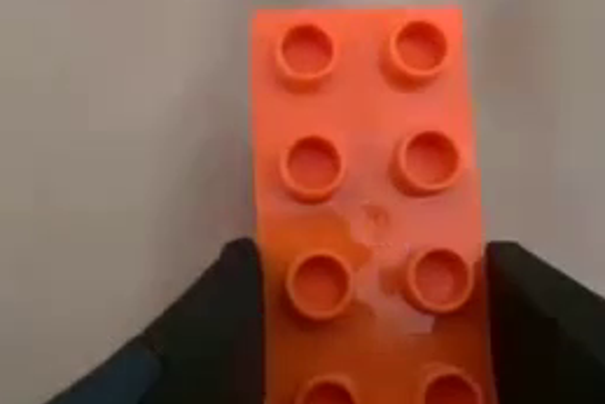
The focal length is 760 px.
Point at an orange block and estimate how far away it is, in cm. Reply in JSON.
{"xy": [365, 141], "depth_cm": 10.3}
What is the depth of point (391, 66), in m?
0.104
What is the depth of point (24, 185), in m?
0.138
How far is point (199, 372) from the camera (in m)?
0.067
